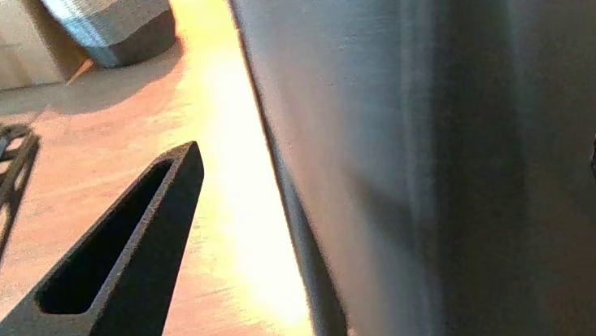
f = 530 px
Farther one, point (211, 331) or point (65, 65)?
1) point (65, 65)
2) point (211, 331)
1)
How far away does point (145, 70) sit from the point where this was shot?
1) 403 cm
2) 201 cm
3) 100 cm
2)
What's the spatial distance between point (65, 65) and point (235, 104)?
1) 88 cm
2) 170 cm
1)
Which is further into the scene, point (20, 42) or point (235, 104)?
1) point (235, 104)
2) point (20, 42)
2)
